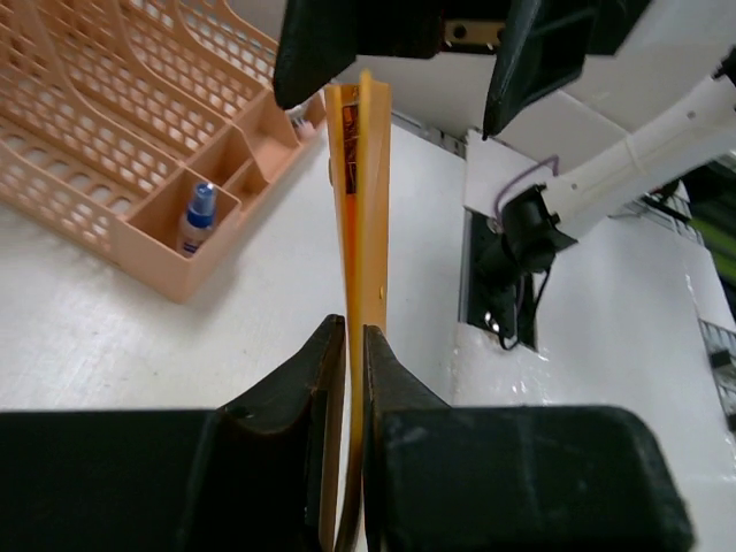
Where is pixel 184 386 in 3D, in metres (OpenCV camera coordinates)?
(-0.170, 0.095, 0.408)

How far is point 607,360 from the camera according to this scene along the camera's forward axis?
66.0 centimetres

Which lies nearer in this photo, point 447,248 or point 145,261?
point 145,261

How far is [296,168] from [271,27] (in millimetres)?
282

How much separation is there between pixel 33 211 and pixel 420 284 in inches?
16.44

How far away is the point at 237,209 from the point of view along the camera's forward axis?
1.382 feet

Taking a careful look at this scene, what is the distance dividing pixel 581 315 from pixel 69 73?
29.02 inches

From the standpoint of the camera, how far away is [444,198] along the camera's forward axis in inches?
26.90

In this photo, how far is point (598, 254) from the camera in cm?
77.9

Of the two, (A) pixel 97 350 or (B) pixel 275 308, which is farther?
(B) pixel 275 308

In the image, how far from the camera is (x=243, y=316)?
18.22 inches

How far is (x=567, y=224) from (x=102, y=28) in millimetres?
522

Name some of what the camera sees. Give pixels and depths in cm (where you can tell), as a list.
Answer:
- folder (359, 207)
- small bottle (199, 213): 37.5 cm

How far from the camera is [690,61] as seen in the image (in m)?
0.655

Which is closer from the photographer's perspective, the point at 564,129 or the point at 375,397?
the point at 375,397

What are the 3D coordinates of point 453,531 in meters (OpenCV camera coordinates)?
(0.005, 0.016, 0.029)

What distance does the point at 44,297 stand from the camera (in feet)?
1.295

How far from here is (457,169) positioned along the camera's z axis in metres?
0.732
